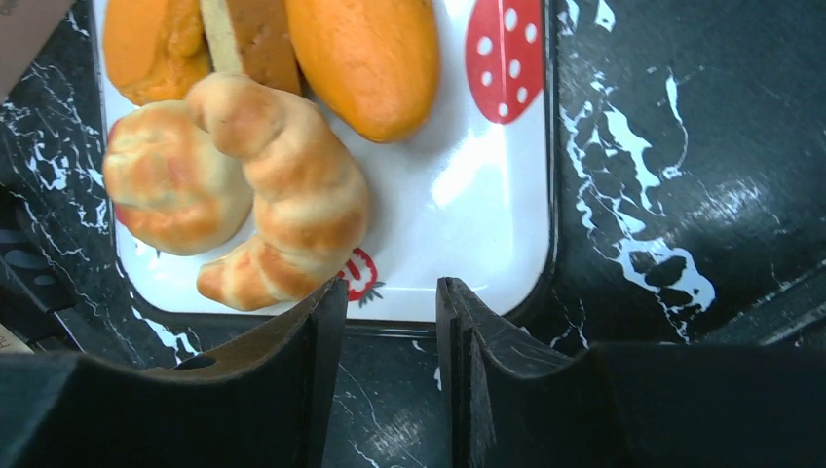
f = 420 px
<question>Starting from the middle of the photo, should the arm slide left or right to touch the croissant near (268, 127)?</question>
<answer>Left.</answer>
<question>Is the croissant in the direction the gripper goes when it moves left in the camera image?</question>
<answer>Yes.</answer>
